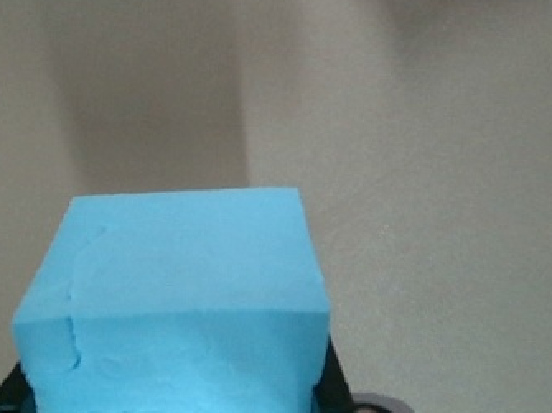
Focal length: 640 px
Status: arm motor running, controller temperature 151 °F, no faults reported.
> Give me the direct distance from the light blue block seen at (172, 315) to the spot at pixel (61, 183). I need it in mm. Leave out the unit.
155
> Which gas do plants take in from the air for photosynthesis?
Plants take in carbon dioxide for photosynthesis.
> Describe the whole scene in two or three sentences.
A block with a cracked, dented edge sits at the bottom of the view, with dark gripper parts visible on either side of it. Behind it is a plain, lightly textured surface with soft shadows.
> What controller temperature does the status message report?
The controller temperature is reported as 151 °F.
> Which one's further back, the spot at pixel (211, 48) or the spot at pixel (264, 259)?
spot at pixel (211, 48)
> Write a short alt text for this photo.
A close-up of a block at a robot gripper, in front of a plain surface.
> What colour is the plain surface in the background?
Greyish beige
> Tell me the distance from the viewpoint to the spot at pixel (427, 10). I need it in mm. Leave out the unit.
237
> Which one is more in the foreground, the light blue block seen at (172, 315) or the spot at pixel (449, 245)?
light blue block seen at (172, 315)
